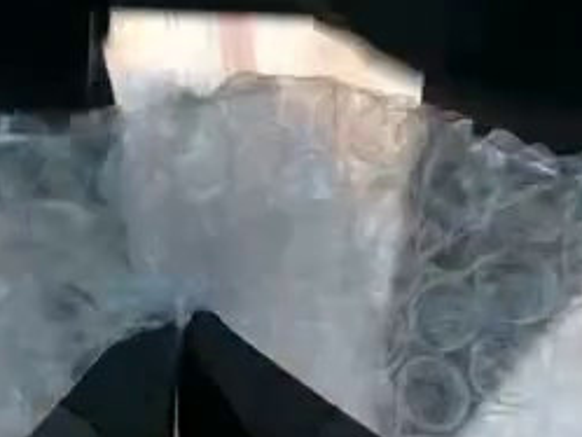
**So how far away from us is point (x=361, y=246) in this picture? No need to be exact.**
141 mm

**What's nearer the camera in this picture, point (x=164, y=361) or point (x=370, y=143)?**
Point (x=164, y=361)

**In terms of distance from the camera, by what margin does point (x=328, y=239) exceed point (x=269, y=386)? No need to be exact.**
58 mm

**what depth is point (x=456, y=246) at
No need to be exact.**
144 mm

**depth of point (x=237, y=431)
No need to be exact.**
74 mm

